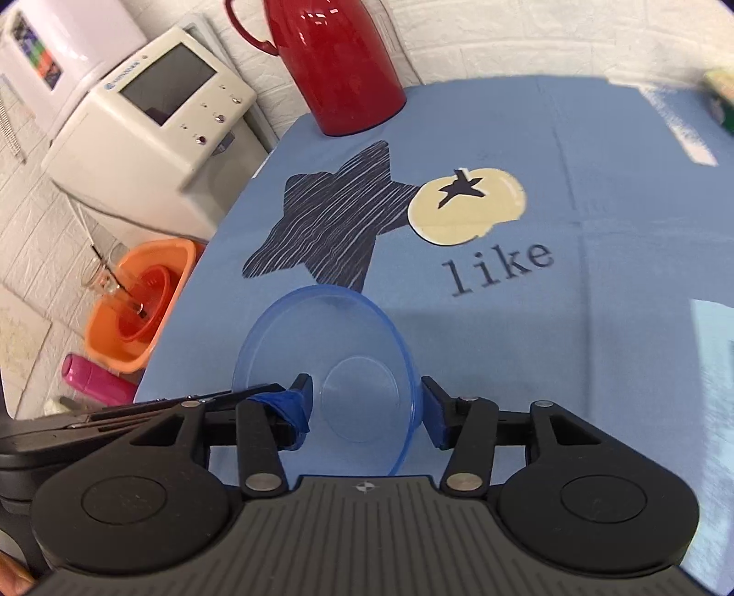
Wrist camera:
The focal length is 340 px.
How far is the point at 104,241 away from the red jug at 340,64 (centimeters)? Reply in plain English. The point at 104,241 and the red jug at 340,64 are 77.3 cm apart.
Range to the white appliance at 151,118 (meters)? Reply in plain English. The z-distance from the camera to the white appliance at 151,118 is 0.369 m.
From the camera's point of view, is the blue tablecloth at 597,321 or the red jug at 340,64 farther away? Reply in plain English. Comparing the blue tablecloth at 597,321 and the red jug at 340,64, the more distant object is the red jug.
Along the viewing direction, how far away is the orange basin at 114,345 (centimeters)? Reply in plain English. Seen from the camera, the orange basin at 114,345 lies at a depth of 60.0 cm.
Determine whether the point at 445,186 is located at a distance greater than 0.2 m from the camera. Yep
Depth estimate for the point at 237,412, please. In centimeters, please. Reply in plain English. The point at 237,412 appears at a camera distance of 8.7 cm.
